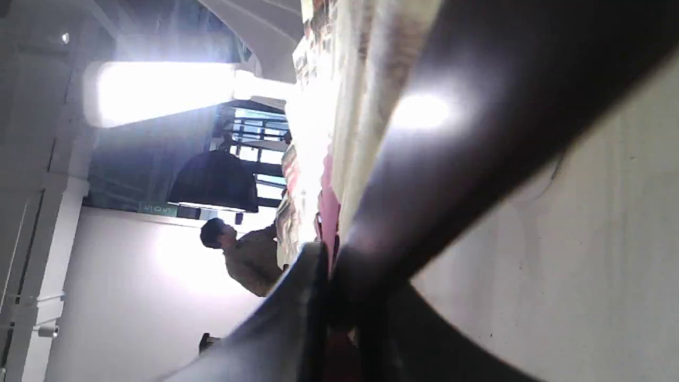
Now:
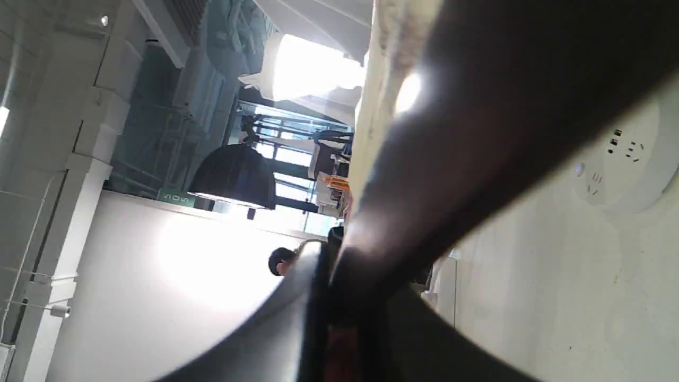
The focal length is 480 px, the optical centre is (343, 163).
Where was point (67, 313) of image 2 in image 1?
[55, 332]
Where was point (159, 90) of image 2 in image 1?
hidden
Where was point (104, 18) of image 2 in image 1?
[65, 35]
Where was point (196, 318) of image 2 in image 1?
[187, 327]
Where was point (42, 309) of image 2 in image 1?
[29, 331]
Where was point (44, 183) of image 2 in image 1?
[21, 205]
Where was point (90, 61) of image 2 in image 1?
[58, 78]
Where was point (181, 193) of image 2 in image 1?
[163, 203]
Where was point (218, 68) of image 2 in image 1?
hidden
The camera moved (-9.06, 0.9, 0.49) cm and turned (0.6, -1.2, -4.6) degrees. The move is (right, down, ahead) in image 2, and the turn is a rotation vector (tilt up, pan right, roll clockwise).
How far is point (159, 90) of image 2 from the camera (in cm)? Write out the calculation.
Same point in image 1: hidden, so can't triangulate
Estimated depth ≈ 478.4 cm
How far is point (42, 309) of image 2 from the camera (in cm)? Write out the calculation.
Same point in image 1: (29, 331)
Lens distortion: small
With the camera's turn undone = (29, 331) rotated by (-0.6, 1.2, 4.6) degrees = (30, 309)
Parallax in x = 30 - 42 = -12 px
Pixels from centre = 30 - 343 = -313 px
Depth = (focal length * move right - pixels from centre * move ahead) / parallax = (480 * (-9.06) - (-313) * 0.49) / (-12) = (-4348.8 - (-153.37)) / (-12) = -4195.43 / (-12) = 349.6 cm
